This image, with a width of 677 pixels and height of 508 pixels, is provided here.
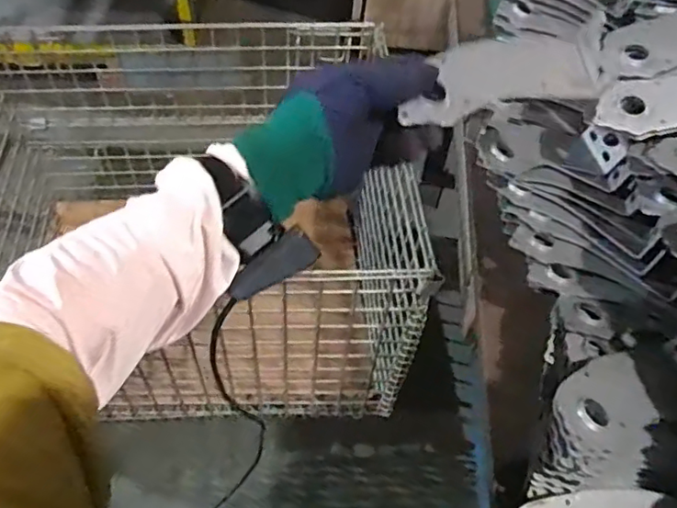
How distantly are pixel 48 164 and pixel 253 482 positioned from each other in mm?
855

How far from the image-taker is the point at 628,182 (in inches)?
23.86

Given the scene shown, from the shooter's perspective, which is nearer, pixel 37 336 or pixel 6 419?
pixel 6 419

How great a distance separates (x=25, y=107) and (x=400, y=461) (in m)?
1.09

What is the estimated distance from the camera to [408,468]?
1.25 meters

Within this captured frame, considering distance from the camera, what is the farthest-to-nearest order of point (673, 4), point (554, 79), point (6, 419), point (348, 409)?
point (348, 409) > point (673, 4) > point (554, 79) > point (6, 419)

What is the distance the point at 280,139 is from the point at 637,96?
1.137ft

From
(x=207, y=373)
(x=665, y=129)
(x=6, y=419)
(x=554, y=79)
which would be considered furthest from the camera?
(x=207, y=373)

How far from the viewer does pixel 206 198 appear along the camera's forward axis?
0.36 metres

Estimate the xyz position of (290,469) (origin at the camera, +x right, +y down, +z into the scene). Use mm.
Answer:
(-100, 445, 1214)

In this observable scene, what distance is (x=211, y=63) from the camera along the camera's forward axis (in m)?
1.18

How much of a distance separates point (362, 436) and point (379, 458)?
5.7 cm

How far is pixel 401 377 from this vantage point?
104.2cm

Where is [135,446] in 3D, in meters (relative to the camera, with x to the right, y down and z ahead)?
(-0.415, 0.392, 1.178)

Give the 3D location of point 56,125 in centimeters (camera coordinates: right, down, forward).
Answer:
(-62.2, -28.3, 123.5)

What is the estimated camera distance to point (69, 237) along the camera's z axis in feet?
1.17

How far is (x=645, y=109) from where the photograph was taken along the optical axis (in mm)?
526

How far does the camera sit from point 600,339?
52.5cm

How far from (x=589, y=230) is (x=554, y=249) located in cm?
4.5

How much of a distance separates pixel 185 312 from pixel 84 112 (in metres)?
1.02

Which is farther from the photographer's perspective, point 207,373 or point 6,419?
point 207,373

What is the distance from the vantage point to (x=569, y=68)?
46.6 centimetres

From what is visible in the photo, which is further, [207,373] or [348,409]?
[348,409]
